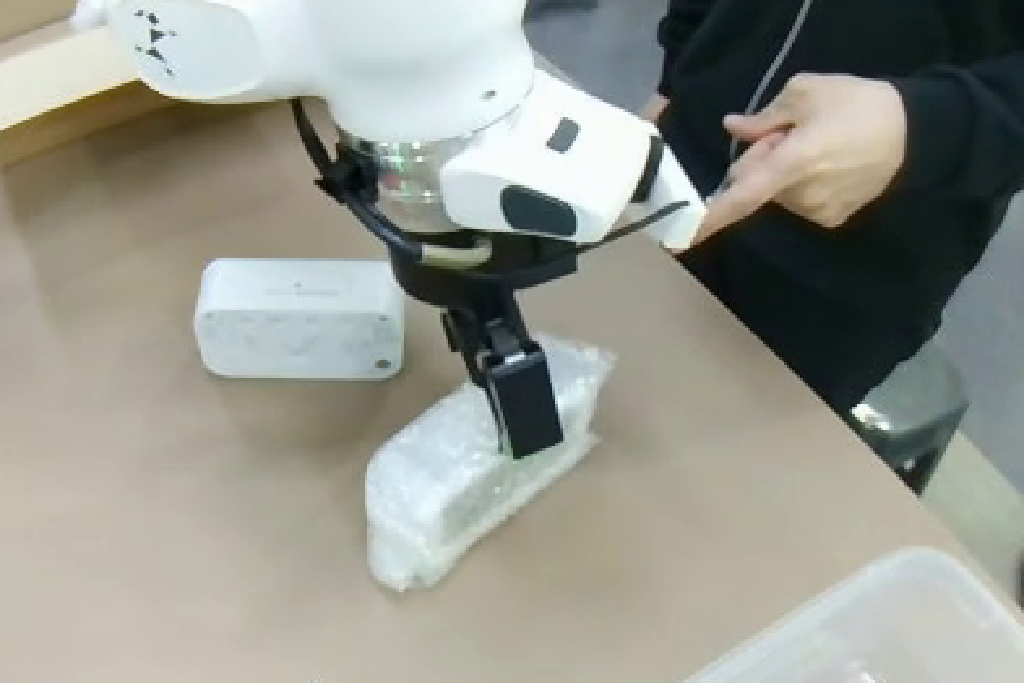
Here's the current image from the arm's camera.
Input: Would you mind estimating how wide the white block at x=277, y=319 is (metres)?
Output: 0.079 metres
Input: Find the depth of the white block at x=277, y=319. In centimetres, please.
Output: 57.7 centimetres
